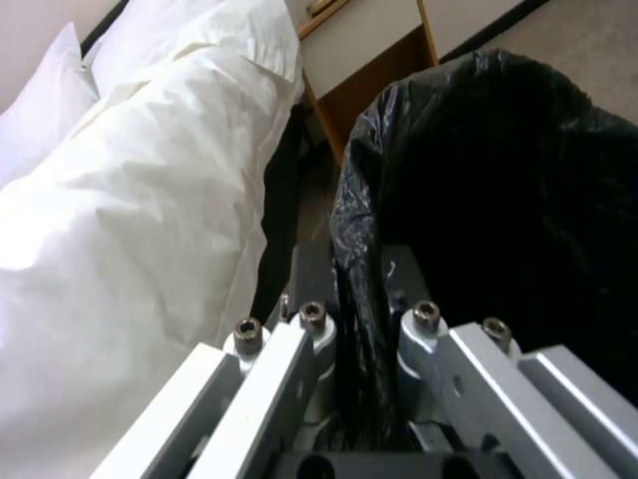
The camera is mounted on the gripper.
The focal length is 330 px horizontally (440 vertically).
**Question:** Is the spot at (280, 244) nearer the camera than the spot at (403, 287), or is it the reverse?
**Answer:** The spot at (403, 287) is the nearer one.

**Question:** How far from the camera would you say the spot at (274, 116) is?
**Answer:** 77.0 centimeters from the camera.

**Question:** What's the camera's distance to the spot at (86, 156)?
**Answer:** Roughly 31.5 centimeters.

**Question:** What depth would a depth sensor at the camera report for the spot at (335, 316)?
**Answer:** About 9.7 centimeters from the camera.

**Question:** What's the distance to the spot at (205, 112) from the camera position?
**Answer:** Its depth is about 49.4 centimeters.

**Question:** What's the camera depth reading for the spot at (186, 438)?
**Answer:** About 6.6 centimeters from the camera.

